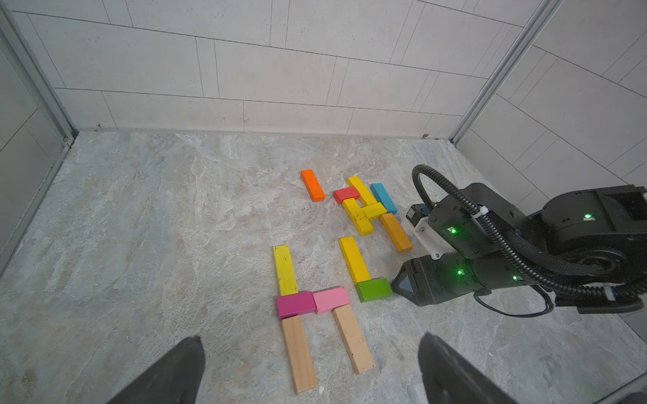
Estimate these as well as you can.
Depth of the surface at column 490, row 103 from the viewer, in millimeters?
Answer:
802
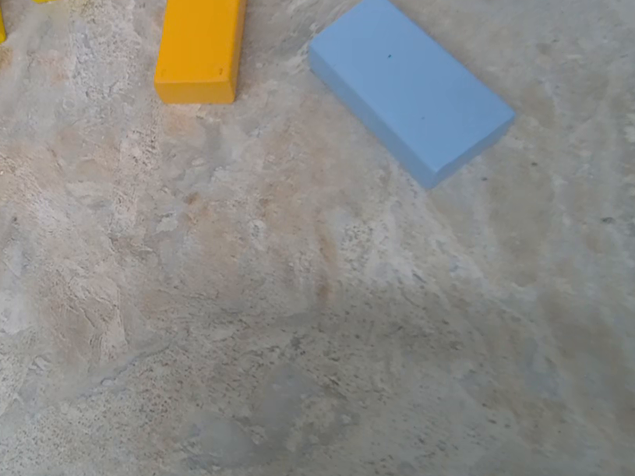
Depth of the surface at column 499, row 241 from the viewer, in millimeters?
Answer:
188
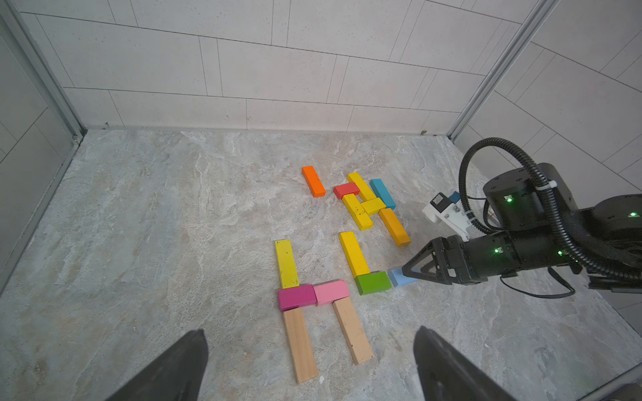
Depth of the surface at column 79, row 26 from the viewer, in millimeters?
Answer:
414
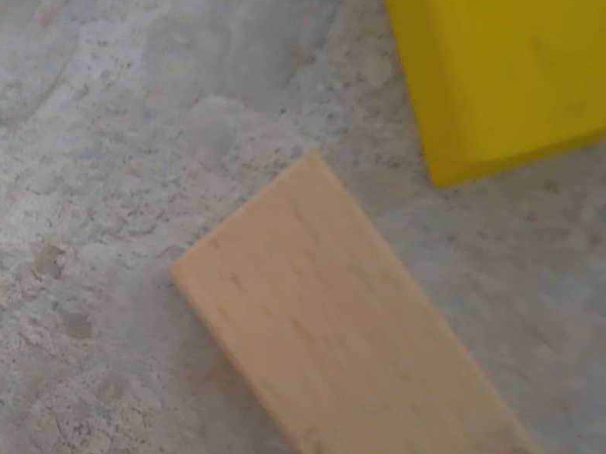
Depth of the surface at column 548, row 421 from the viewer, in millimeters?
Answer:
110
